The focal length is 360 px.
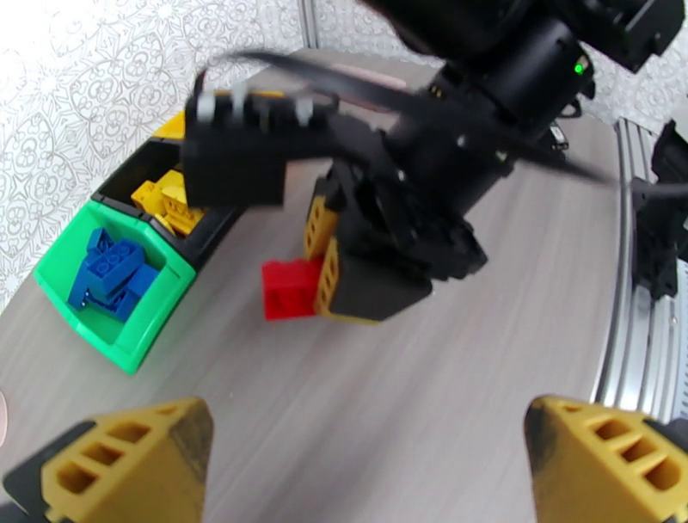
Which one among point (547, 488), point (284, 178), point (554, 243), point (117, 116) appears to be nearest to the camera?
point (547, 488)

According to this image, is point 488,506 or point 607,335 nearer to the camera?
point 488,506

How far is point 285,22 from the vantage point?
2.278ft

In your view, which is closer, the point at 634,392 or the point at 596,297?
the point at 634,392

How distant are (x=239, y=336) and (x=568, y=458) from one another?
28.5 centimetres

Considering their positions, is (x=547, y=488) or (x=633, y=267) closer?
(x=547, y=488)

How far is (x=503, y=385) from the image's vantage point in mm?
255

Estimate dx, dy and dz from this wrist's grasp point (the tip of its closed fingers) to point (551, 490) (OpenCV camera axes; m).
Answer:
(0.048, 0.015, -0.023)

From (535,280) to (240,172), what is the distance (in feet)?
0.949

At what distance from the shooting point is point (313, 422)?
249 mm

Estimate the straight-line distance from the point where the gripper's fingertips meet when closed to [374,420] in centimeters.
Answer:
17.7

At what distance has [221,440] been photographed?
239 millimetres

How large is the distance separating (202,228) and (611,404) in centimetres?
41.5

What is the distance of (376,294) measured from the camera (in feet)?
0.599

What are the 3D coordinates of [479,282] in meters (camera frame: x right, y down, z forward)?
(0.109, 0.029, 0.318)

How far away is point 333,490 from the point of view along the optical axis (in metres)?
0.214

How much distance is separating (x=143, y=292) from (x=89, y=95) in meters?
0.382

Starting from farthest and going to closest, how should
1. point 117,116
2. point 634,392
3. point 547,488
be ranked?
point 117,116
point 634,392
point 547,488

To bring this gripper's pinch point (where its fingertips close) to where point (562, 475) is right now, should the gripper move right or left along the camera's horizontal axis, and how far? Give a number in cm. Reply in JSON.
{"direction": "right", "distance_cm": 4.9}

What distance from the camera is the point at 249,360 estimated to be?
285 millimetres

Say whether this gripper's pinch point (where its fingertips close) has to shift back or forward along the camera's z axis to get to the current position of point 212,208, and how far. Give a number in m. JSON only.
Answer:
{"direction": "forward", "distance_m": 0.041}

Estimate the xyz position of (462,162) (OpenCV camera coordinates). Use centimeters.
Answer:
(4.3, -3.8, 14.6)

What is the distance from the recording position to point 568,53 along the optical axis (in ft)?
0.362

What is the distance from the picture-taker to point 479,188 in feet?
0.514

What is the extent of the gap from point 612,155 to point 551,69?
455 millimetres

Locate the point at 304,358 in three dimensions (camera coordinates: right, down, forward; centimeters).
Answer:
(-4.6, 8.8, 28.5)

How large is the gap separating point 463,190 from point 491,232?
0.217 meters
